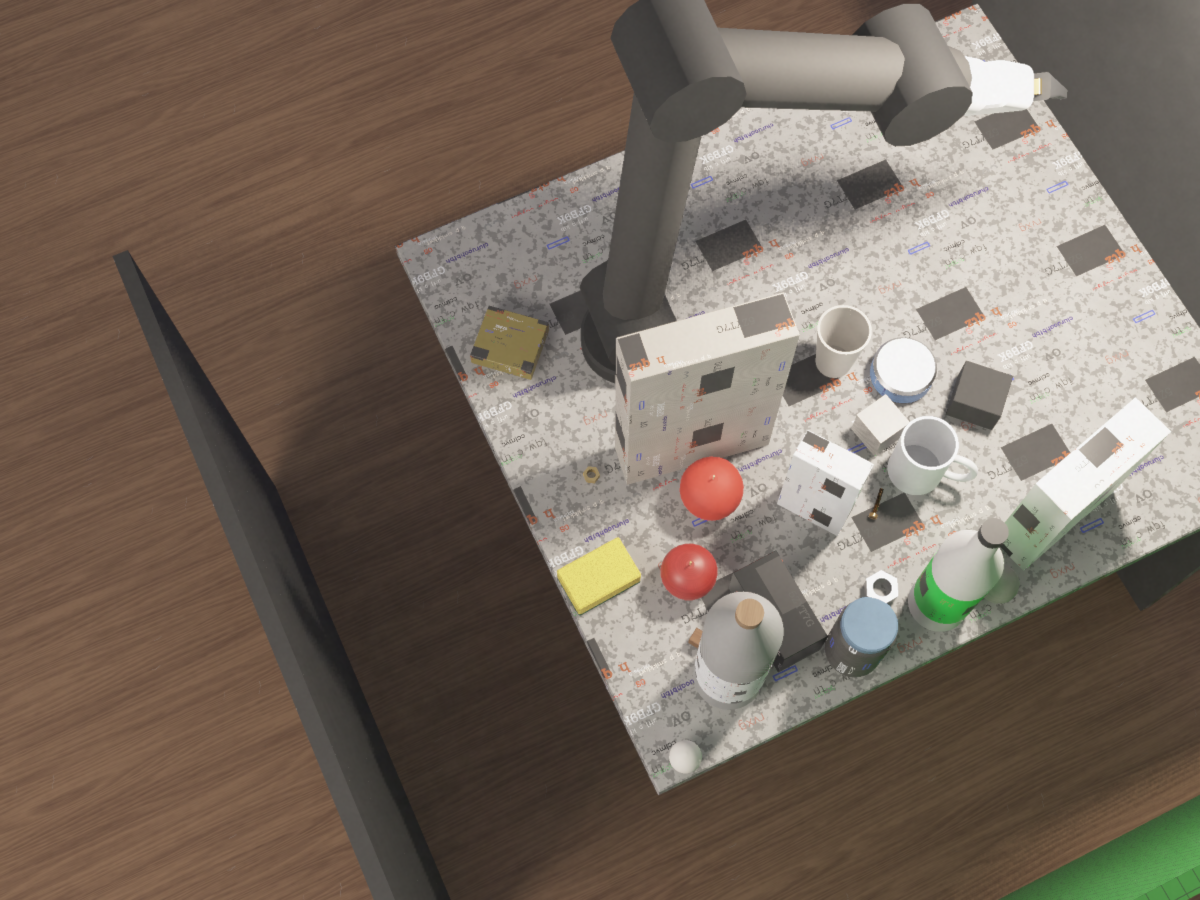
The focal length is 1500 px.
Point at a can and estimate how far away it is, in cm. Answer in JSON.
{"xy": [903, 370], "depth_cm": 198.8}
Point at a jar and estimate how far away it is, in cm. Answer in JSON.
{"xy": [861, 637], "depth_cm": 175.8}
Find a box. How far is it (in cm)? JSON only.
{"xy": [701, 386], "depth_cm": 172.5}
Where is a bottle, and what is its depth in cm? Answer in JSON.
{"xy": [958, 576], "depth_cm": 171.4}
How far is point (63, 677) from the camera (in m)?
2.546
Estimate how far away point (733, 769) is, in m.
2.486
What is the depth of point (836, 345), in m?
2.034
